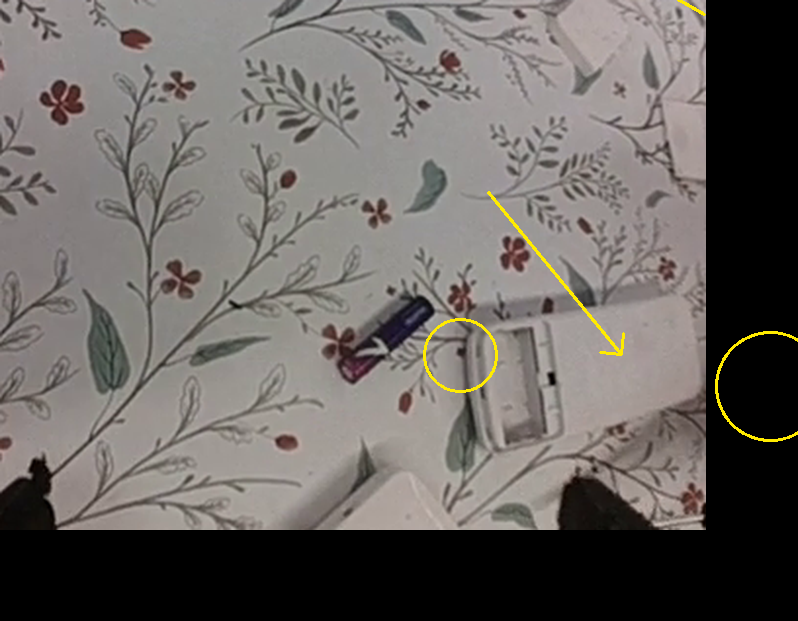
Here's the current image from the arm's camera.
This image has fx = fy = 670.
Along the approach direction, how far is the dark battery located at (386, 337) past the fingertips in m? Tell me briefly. Around 0.130 meters forward.
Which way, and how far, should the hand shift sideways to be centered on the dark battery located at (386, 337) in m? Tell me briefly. Roughly 0.030 meters right.
